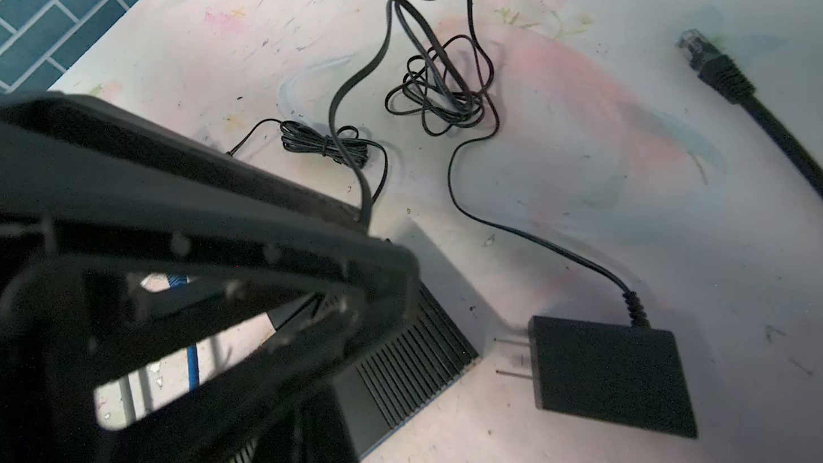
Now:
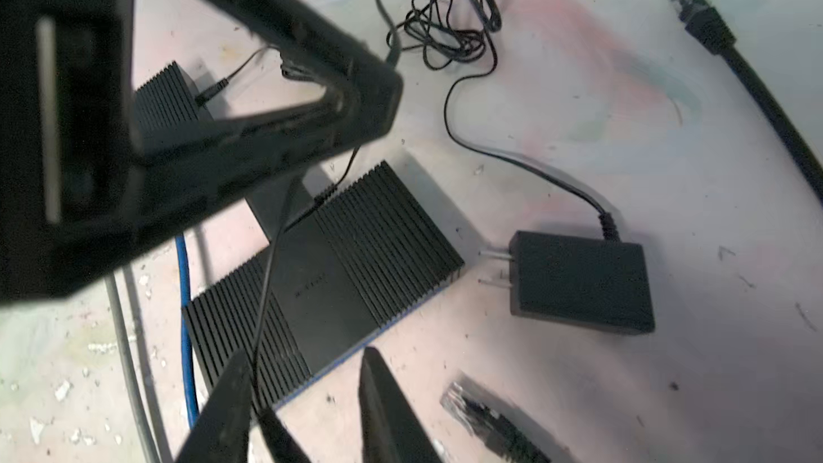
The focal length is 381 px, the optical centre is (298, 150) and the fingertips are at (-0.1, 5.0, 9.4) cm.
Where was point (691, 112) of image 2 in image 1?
[716, 170]
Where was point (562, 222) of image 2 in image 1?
[583, 298]
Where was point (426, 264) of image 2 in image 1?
[438, 357]
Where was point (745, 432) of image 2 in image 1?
out of view
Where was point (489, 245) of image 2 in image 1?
[506, 324]
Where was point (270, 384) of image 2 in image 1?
out of view
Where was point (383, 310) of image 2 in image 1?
[396, 410]
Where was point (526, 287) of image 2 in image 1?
[549, 384]
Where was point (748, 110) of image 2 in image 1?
[780, 165]
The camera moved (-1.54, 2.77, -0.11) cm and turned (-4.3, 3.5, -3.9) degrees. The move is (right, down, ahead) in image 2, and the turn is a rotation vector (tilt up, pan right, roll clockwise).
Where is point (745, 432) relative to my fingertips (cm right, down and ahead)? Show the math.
In image 1: out of view, so can't triangulate
Depth ≈ 15.2 cm
Right of the camera ≈ 18.1 cm
Down from the camera ≈ 10.6 cm
Offset = (right, down, depth) - fingertips = (18.1, 10.6, 15.2) - (-0.1, 5.0, 9.4) = (18.2, 5.6, 5.8) cm
Is that point where the fingertips would close? no
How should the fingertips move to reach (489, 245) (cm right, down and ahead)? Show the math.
In image 1: (506, 324)
Lens distortion: small
Without the rotation = (506, 324) rotated by (4.3, -3.5, 3.9) degrees = (460, 298)
Shift in y = 298 - 245 = 53 px
Pixels from centre = 298 - 150 = 148 px
Depth = (focal length × move down - pixels from centre × move ahead) / shift = (381 × 2.77 - 148 × (-0.11)) / 53 = (1055.37 - (-16.28)) / 53 = 1071.65 / 53 = 20.2 cm
Right of the camera ≈ 10.1 cm
Down from the camera ≈ 4.7 cm
Offset = (right, down, depth) - fingertips = (10.1, 4.7, 20.2) - (-0.1, 5.0, 9.4) = (10.2, -0.3, 10.8) cm
Is that point where the fingertips would close? no
